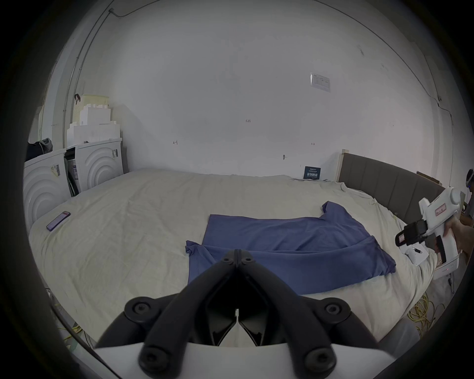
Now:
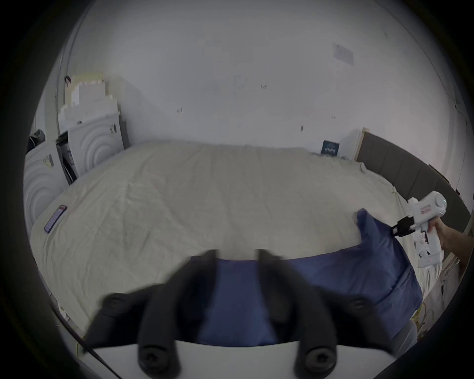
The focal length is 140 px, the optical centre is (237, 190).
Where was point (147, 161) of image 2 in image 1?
[144, 185]
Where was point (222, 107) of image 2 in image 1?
[212, 140]
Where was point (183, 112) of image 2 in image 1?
[178, 144]
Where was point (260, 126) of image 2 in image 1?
[245, 157]
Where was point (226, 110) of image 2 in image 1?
[215, 143]
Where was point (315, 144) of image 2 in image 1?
[297, 170]
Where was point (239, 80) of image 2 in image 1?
[227, 116]
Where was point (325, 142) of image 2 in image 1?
[307, 168]
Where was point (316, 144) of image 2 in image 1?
[298, 171]
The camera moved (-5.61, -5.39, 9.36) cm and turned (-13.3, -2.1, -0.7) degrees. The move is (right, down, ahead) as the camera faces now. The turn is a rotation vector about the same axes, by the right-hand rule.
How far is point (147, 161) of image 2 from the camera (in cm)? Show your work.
Same point in image 1: (144, 185)
Lens distortion: too large to triangulate
Estimated depth ≈ 65.1 cm
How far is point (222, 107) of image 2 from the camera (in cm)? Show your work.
Same point in image 1: (212, 140)
Lens distortion: too large to triangulate
Estimated depth ≈ 93.3 cm
